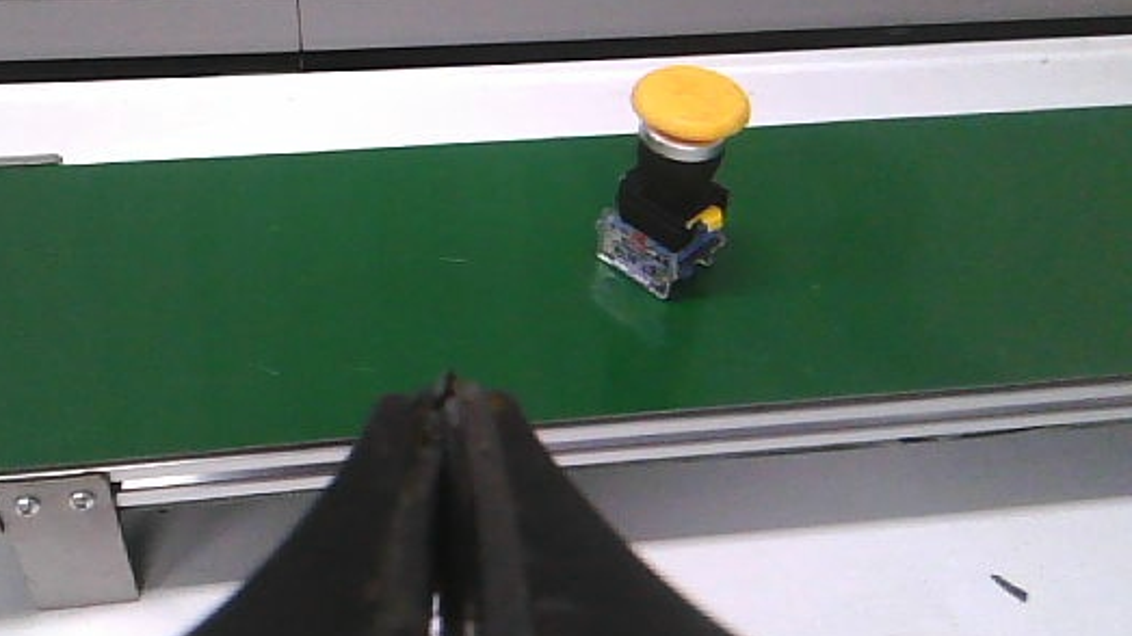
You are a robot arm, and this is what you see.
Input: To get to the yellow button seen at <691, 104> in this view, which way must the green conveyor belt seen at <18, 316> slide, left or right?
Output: right
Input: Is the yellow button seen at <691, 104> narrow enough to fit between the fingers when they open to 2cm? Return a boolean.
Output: False
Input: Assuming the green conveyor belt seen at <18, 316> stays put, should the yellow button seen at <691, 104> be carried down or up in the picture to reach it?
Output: down
